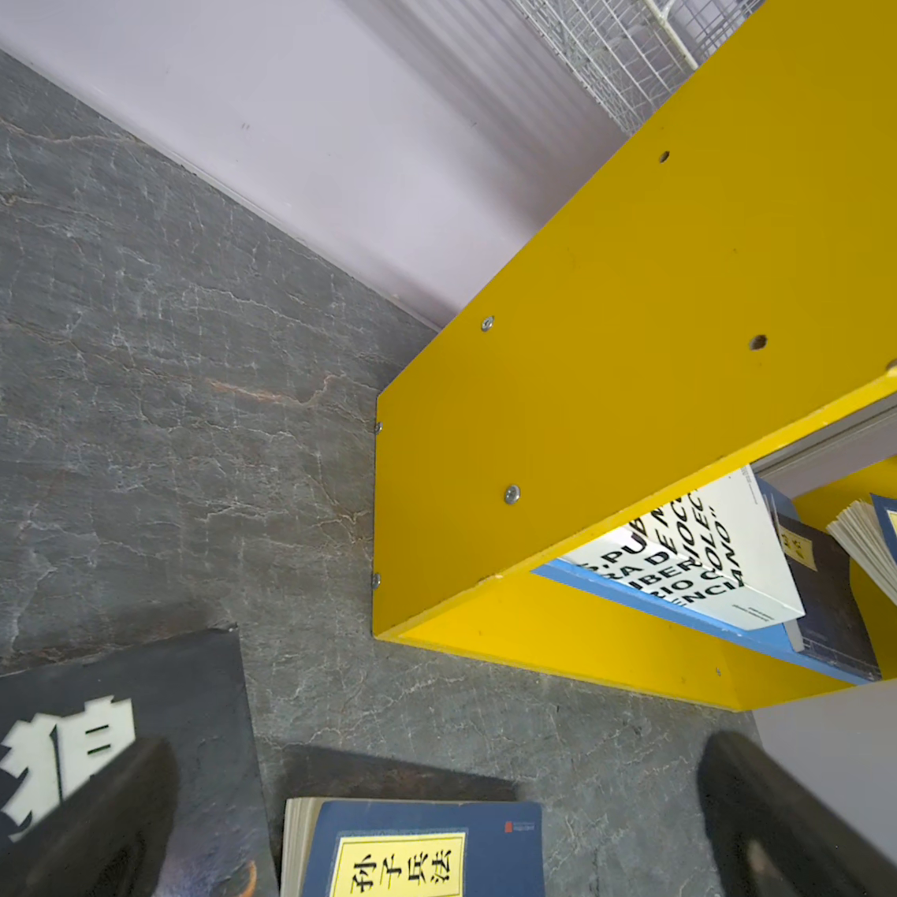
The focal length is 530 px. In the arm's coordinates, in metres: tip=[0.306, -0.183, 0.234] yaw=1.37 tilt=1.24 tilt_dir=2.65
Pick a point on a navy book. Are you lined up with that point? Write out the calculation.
Navy book: at (415, 876)
Spot straight below the gripper: (100, 861)
Error right in the picture ≈ 0.147 m
Error up in the picture ≈ -0.004 m
Picture right, in the arm's axes = (cos(yaw), sin(yaw)) = (cos(1.37), sin(1.37)) = (0.199, 0.980)
Picture up, in the arm's axes = (-sin(yaw), cos(yaw)) = (-0.980, 0.199)
Move = error right * picture right + error up * picture up = 0.147 * (0.199, 0.980) + (-0.004) * (-0.980, 0.199) = (0.033, 0.143) m
New position = tip + move = (0.306, -0.183) + (0.033, 0.143) = (0.339, -0.040) m
Distance to move = sqrt(0.033^2 + 0.143^2) = 0.147 m
Lined up (within 0.02 m)? 0.147 >= 0.02, so no
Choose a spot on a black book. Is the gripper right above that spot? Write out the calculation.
Black book: at (29, 738)
Spot straight below the gripper: (100, 861)
Error right in the picture ≈ -0.043 m
Error up in the picture ≈ 0.036 m
Picture right, in the arm's axes = (cos(yaw), sin(yaw)) = (cos(1.37), sin(1.37)) = (0.199, 0.980)
Picture up, in the arm's axes = (-sin(yaw), cos(yaw)) = (-0.980, 0.199)
Move = error right * picture right + error up * picture up = -0.043 * (0.199, 0.980) + 0.036 * (-0.980, 0.199) = (-0.044, -0.035) m
New position = tip + move = (0.306, -0.183) + (-0.044, -0.035) = (0.262, -0.218) m
Distance to move = sqrt((-0.044)^2 + (-0.035)^2) = 0.056 m
Lined up (within 0.02 m)? 0.056 >= 0.02, so no
